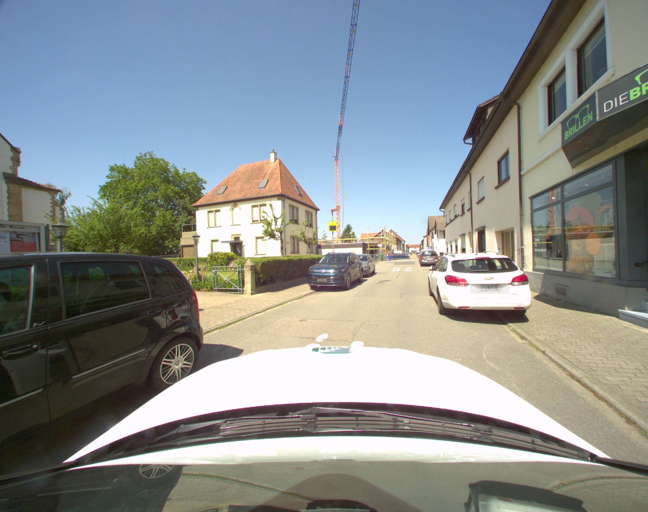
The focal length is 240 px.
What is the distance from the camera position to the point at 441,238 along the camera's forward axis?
39.8 meters

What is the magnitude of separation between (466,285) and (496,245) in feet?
29.8

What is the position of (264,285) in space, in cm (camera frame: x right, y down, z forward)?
(-269, 128, 1012)

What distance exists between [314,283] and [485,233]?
1022 centimetres

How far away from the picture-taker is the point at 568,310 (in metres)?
5.76

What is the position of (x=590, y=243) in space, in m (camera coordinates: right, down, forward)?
(6.53, -0.27, 6.04)

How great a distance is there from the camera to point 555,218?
845 centimetres

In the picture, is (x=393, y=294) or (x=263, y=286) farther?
(x=263, y=286)

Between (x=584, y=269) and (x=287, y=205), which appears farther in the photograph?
(x=287, y=205)

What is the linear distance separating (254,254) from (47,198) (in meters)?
22.4

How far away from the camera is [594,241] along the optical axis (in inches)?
233

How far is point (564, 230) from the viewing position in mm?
6685

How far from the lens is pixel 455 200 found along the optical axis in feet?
78.7

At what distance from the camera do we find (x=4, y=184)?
2280 centimetres

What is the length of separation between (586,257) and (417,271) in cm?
1243

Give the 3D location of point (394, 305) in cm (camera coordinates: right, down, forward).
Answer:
(197, 148, 720)

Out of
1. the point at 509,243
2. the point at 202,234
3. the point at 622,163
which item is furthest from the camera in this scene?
the point at 202,234

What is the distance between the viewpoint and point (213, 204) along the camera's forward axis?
2814cm

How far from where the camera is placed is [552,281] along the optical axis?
23.5ft

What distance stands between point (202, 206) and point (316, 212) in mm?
14289

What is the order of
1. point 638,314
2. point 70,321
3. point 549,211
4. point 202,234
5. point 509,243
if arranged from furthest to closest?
point 202,234 > point 509,243 > point 549,211 > point 638,314 > point 70,321

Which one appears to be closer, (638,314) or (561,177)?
(638,314)

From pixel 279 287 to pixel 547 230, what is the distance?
34.5 ft
